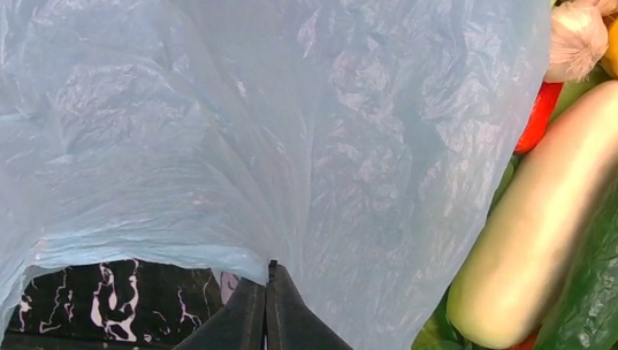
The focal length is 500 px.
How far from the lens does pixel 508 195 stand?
0.343 metres

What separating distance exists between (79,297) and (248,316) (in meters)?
0.355

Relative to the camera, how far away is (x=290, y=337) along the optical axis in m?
0.089

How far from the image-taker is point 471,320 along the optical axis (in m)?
0.339

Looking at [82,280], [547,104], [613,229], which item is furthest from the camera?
[82,280]

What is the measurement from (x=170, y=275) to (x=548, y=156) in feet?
0.950

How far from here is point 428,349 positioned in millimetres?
341

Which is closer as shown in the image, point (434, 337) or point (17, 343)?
point (434, 337)

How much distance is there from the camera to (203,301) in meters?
0.399

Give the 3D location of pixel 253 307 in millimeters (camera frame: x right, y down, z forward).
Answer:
(-12, 29, 106)

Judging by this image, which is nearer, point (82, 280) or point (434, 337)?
point (434, 337)

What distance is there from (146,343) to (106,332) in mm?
36

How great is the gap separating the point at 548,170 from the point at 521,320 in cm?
9.9

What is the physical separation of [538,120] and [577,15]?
68 mm

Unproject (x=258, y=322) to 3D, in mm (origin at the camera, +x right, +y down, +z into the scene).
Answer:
(-10, 30, 98)

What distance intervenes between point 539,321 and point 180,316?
0.881 ft

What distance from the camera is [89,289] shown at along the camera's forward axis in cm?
39.7

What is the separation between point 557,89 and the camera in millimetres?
348

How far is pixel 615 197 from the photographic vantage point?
30.3 centimetres

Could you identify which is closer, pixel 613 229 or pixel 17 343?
pixel 613 229

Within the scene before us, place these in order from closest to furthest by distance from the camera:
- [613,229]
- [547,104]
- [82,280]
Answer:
[613,229] < [547,104] < [82,280]

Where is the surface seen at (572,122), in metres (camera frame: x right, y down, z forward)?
(0.170, -0.033, 0.339)

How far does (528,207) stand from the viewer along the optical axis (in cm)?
33.0
